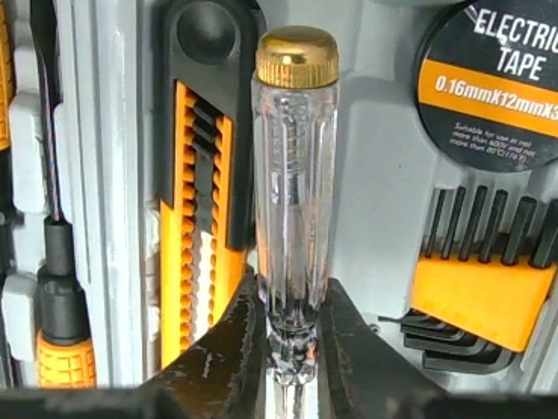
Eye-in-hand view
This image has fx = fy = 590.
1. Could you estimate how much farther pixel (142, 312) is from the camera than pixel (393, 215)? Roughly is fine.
24 mm farther.
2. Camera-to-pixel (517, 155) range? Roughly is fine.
Somewhere near 142 mm.
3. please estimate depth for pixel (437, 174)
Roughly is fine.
Around 149 mm.
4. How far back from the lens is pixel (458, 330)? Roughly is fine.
It's roughly 171 mm from the lens.
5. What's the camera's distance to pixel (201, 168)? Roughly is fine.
It's 159 mm away.
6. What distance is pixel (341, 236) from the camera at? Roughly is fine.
161 mm or so.
